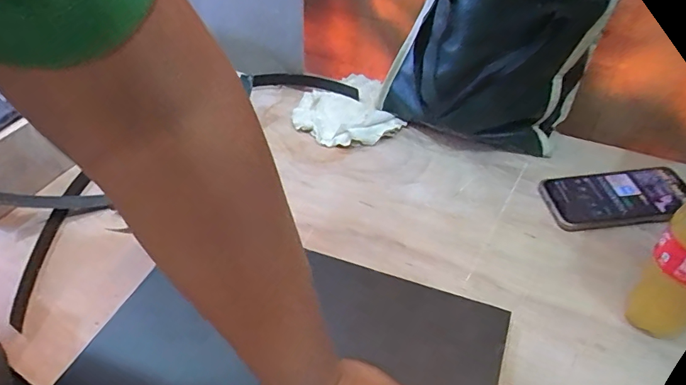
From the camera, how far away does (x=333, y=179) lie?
0.620 meters

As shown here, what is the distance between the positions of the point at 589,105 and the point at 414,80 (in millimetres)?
256

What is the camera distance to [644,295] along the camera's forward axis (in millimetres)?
435

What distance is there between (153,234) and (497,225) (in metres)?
0.407

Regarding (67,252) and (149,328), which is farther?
(67,252)

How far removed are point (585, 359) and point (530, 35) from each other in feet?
1.093

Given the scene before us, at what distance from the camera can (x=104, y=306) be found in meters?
0.498

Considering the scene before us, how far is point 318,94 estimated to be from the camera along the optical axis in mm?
760

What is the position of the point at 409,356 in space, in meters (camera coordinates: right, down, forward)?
(0.060, 0.150, 0.410)

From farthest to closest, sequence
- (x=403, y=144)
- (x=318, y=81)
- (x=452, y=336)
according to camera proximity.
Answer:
(x=318, y=81) > (x=403, y=144) > (x=452, y=336)

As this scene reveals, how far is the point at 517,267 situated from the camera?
49.1 cm

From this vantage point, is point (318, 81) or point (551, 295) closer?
point (551, 295)

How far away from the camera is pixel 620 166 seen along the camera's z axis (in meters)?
0.578

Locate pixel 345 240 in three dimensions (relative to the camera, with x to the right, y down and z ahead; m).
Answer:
(0.003, 0.058, 0.540)

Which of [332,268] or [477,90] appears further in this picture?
[477,90]

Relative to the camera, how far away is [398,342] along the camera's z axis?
419 millimetres

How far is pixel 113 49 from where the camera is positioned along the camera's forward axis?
17.4 centimetres

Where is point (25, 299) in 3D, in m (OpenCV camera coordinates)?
(-0.354, 0.119, 0.499)

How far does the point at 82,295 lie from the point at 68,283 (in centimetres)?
2.8

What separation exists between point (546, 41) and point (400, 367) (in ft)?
1.211

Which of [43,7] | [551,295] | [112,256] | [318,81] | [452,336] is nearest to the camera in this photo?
[43,7]

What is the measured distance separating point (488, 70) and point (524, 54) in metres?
0.045

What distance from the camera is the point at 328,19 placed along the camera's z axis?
87.1 cm
